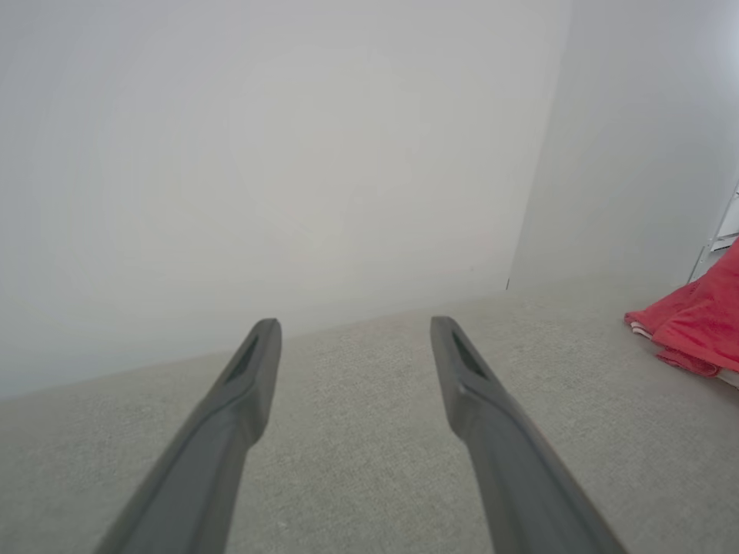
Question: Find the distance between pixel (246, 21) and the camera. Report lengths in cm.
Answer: 35.7 cm

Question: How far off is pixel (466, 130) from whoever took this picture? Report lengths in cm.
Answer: 55.0 cm

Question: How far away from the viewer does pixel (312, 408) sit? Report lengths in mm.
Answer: 249 mm

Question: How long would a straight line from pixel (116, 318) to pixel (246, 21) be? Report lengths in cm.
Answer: 34.8 cm

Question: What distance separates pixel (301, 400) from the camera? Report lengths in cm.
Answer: 25.5 cm

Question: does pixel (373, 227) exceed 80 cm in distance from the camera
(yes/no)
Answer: No

